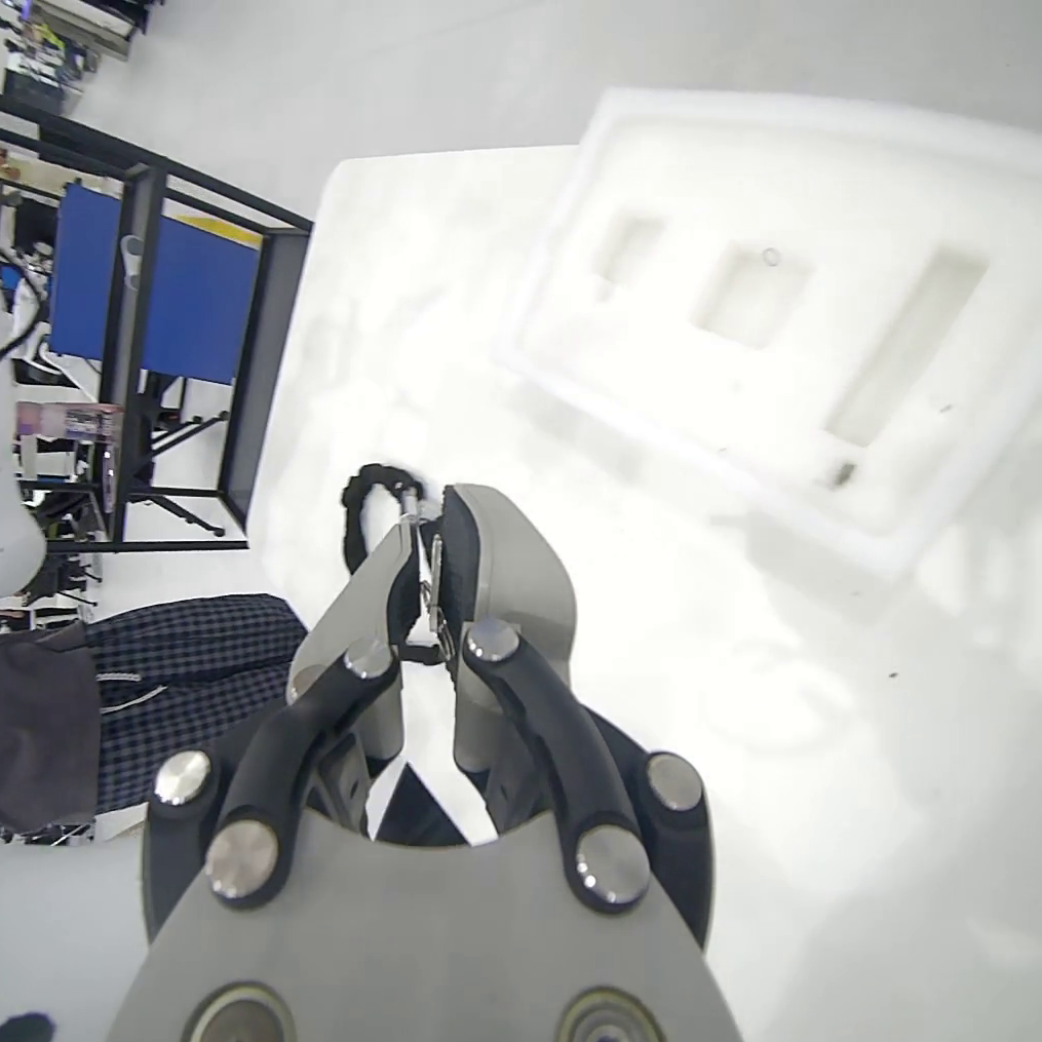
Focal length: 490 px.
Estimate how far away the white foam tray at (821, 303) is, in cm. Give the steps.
Actual size ≈ 20.0 cm
Opposite edges: (703, 468), (902, 109)
Apparent size = √((902 − 703)² + (468 − 109)²) = 410 px
Depth = focal length × actual size ÷ apparent size = 490 × 20.0 ÷ 410 = 23.9 cm
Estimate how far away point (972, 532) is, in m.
0.23
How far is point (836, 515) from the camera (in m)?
0.24
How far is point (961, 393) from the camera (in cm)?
20.4
